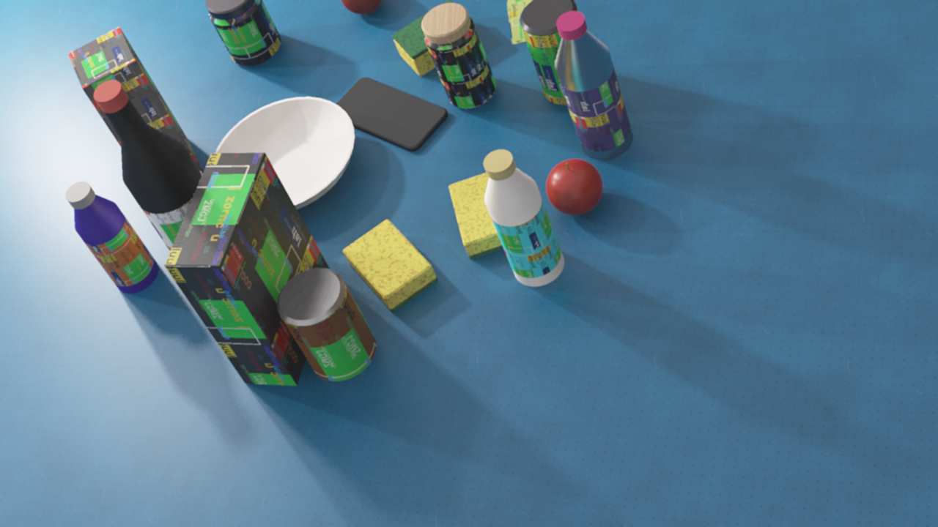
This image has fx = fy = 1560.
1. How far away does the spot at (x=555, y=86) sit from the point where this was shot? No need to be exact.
Roughly 179 cm.
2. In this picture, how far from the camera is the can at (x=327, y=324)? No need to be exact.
The can at (x=327, y=324) sits about 158 cm away.
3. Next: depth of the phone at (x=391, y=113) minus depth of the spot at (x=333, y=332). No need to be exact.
It's 29 cm farther away.
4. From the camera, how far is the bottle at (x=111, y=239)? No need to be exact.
It's 175 cm away.
